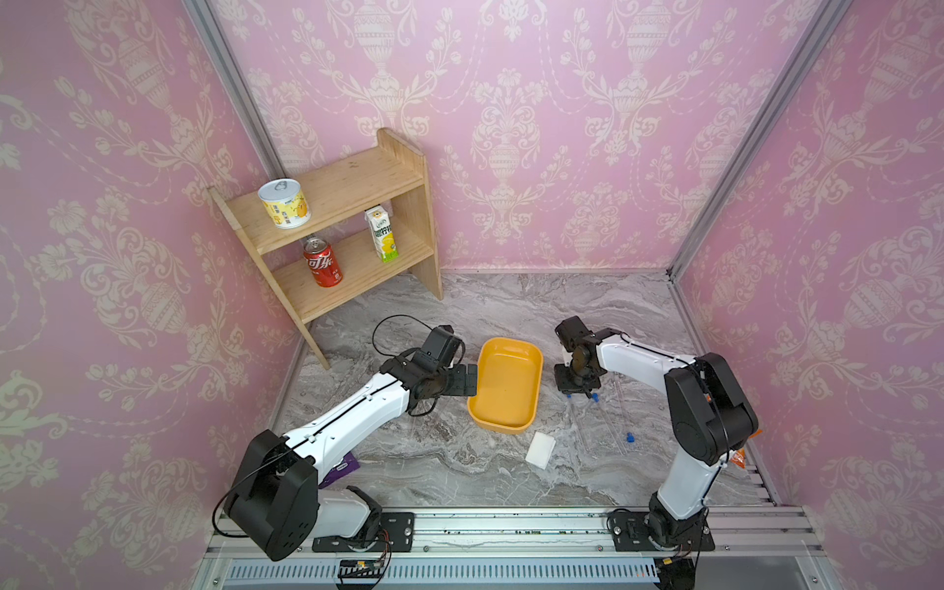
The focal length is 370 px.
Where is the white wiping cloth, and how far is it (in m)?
(542, 447), 0.863 m
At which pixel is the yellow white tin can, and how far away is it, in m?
(284, 200), 0.673 m
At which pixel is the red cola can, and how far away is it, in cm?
(319, 253), 82.1 cm
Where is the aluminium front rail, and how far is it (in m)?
(438, 531), 0.768 m
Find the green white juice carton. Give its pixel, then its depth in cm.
(378, 219), 86.7 cm
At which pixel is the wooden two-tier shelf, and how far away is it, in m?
(319, 236), 1.156 m
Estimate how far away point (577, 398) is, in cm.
94.7
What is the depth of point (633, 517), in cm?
76.0
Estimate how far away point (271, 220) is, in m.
0.701
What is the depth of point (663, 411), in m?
0.922
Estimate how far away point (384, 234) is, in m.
0.896
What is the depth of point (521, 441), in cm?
87.4
